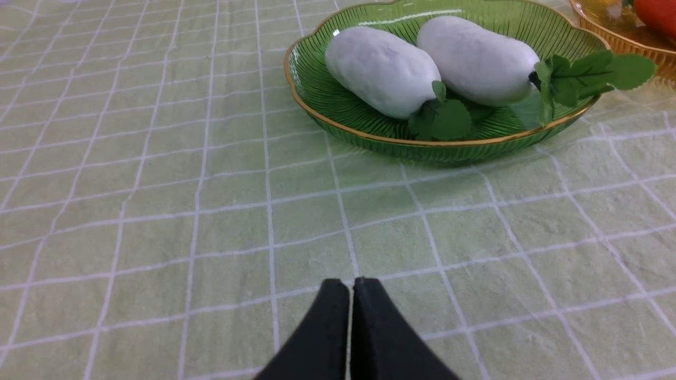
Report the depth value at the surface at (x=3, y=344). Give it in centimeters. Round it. Roughly 25 centimeters from the viewpoint.
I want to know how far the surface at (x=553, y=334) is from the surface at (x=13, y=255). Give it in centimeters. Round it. It comes to 32 centimeters.
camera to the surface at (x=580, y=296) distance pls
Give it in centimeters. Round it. 25 centimeters from the camera.
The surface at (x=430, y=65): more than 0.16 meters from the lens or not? yep
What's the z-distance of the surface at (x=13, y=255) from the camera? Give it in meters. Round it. That's 0.30 meters.
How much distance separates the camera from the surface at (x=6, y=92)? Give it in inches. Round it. 18 inches or so.
